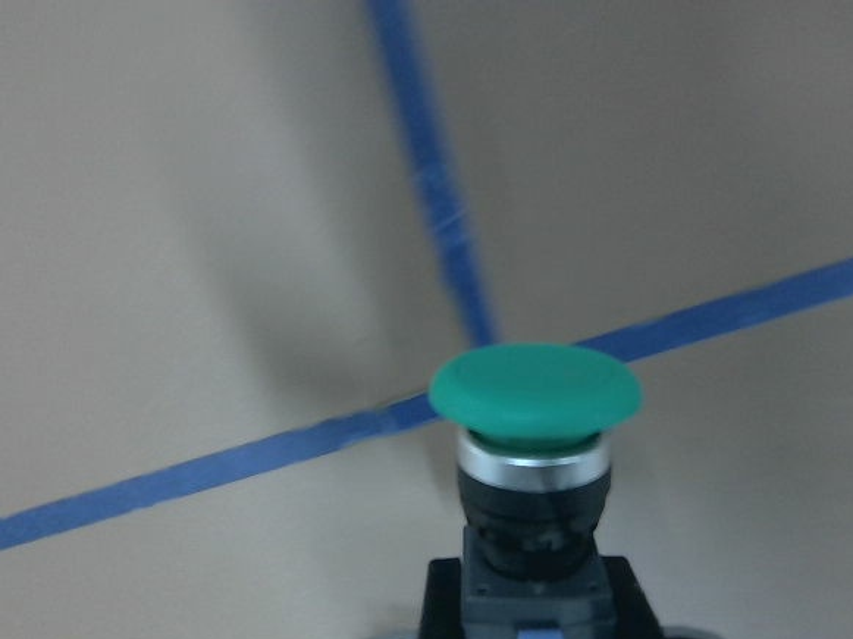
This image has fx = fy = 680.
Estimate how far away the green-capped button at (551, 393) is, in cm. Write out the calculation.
Actual span ≈ 4.5 cm
Edge pixels: (429, 393), (642, 393)
Apparent span = 642 - 429 = 213 px
Distance = focal length · actual span / apparent span = 680 · 4.5 / 213 = 14.4 cm
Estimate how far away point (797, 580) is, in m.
0.214
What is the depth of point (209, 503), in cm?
21.2
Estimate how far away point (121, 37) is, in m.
0.180
